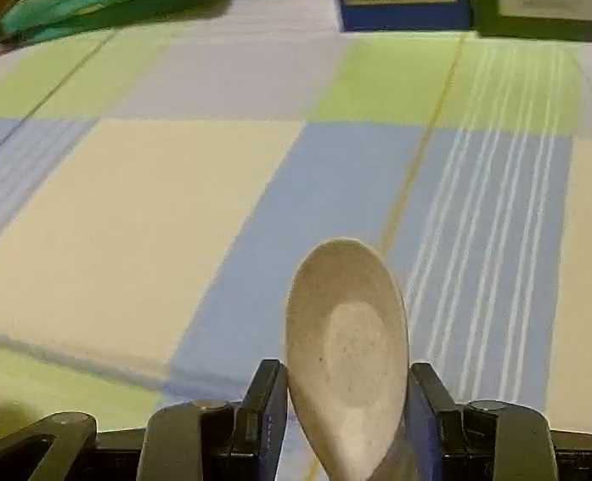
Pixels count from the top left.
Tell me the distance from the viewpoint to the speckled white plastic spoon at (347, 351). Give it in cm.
15.0
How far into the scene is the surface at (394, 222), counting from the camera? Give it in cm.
28.6
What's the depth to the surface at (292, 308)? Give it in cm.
15.1
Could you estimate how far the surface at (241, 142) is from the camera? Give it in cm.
35.4
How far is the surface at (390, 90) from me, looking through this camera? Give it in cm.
36.2
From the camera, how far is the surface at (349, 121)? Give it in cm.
34.7
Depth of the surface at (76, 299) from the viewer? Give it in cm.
29.2
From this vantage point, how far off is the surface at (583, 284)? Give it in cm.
23.9
